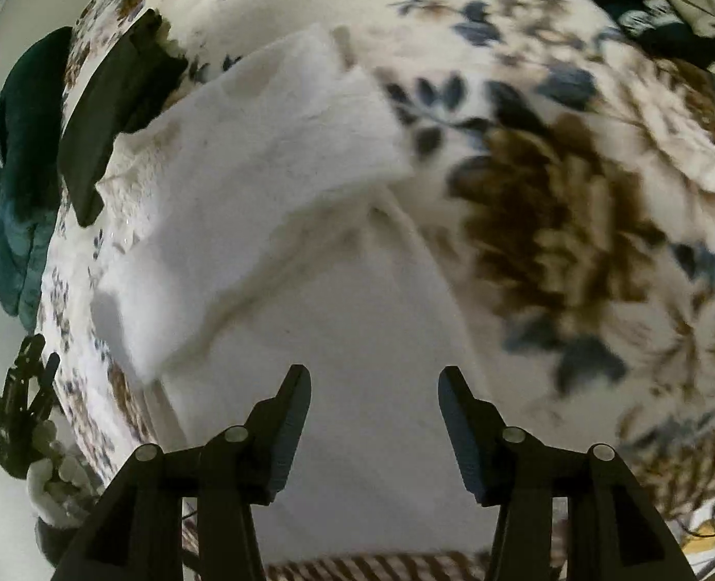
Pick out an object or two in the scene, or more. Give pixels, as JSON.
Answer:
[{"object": "white fleecy garment", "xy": [273, 188]}, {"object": "floral bedspread", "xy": [582, 209]}]

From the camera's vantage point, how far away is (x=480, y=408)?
0.309ft

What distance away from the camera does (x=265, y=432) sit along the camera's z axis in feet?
0.269

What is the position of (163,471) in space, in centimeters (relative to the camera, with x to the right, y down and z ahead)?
(-5.2, 4.8, 6.0)

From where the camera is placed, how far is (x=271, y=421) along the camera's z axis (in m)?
0.087

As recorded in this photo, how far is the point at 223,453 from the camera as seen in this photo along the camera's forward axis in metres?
0.069

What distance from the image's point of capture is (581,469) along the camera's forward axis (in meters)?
0.065

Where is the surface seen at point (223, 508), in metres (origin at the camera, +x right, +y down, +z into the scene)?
(-0.030, 0.047, 0.051)

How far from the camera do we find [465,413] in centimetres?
9.3

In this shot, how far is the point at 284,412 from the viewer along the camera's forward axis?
92mm

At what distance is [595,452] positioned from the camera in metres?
0.066
